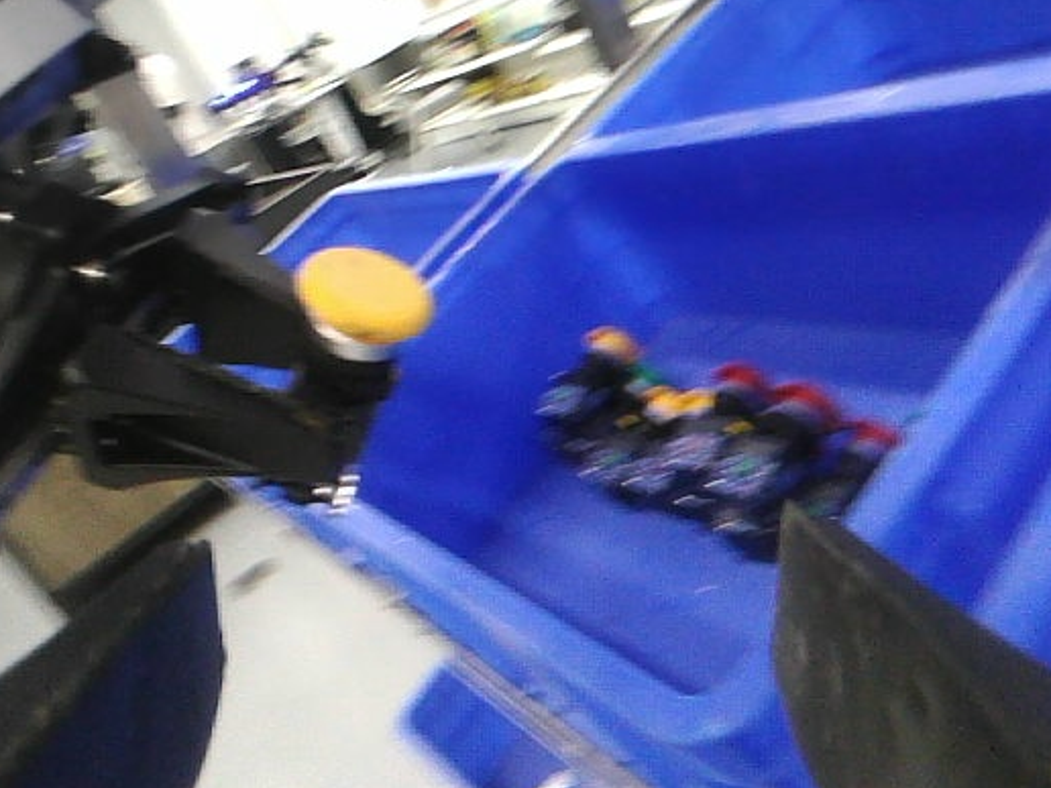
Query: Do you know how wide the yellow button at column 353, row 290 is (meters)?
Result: Side to side, the width of the yellow button at column 353, row 290 is about 0.039m.
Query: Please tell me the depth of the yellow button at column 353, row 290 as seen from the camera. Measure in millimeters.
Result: From where the picture was taken, the yellow button at column 353, row 290 is about 275mm away.
